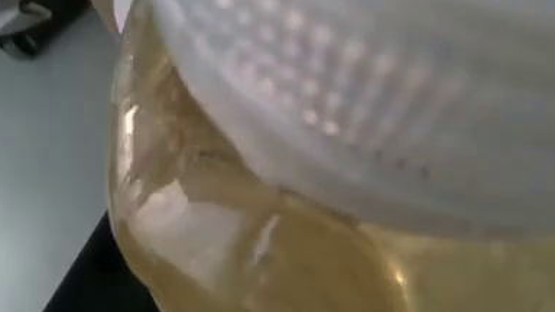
range the spot at <31, 104> to the spot at <94, 38> (feet): 1.3
the spot at <3, 205> distance from viewpoint (feet): 5.7
measured depth of the spot at <74, 88> (feet): 6.3
the spot at <31, 104> depth estimate (feet): 6.5
range to the spot at <36, 241> (feet): 5.3
the spot at <58, 156> vs the spot at <46, 288> closest: spot at <46, 288>
the spot at <94, 38> z-depth (feet): 6.7
the spot at <58, 156>–the spot at <3, 205> distance (feet): 0.9
